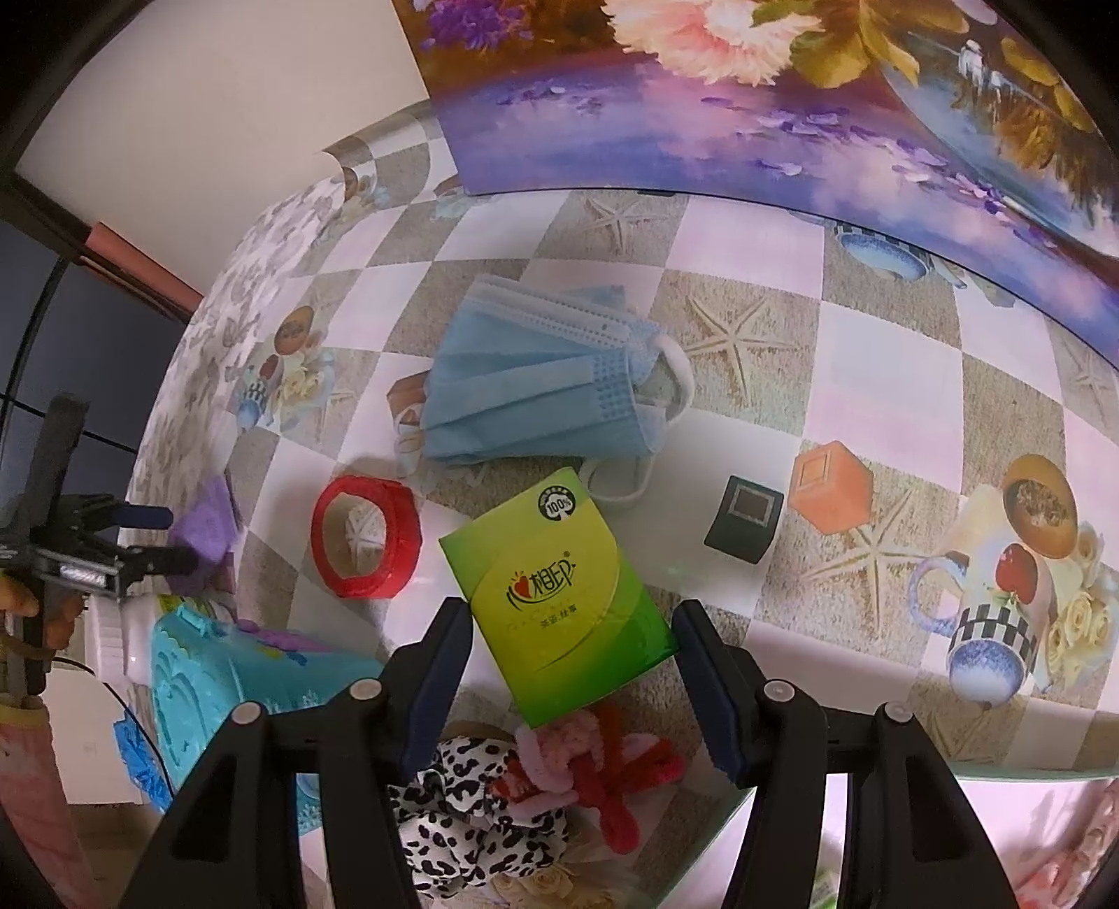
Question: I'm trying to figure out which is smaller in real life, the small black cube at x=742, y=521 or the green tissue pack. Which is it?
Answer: The small black cube.

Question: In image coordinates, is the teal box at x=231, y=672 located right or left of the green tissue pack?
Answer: Left.

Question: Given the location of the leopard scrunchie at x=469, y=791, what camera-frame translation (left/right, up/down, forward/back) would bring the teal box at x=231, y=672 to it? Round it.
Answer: Right: 7 centimeters / down: 4 centimeters / forward: 2 centimeters.

